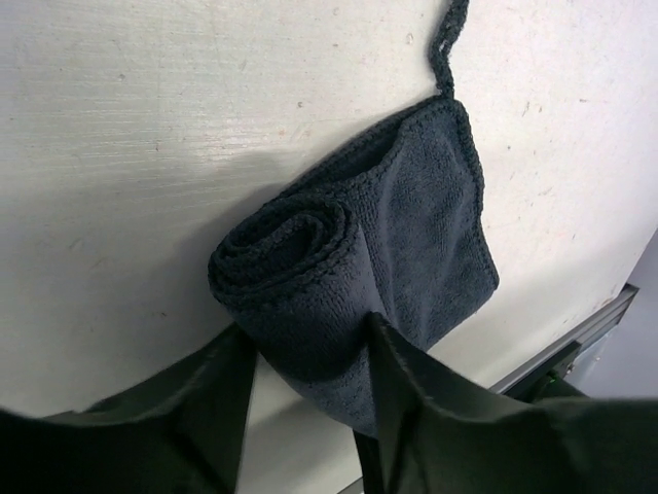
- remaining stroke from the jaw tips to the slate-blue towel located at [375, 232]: 0.03 metres
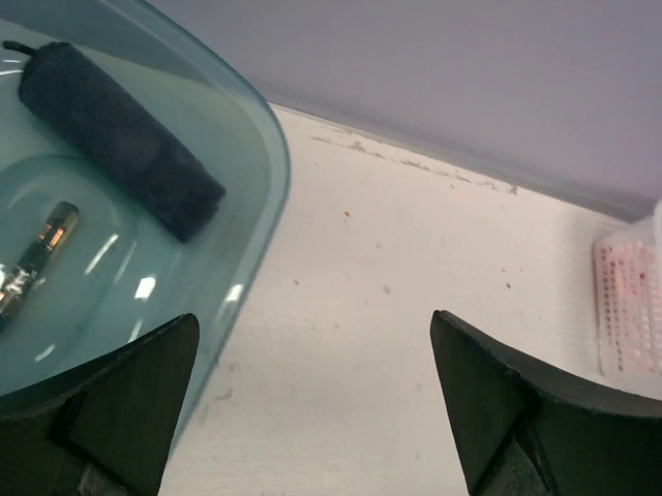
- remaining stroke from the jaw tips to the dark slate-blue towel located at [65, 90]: 0.17 metres
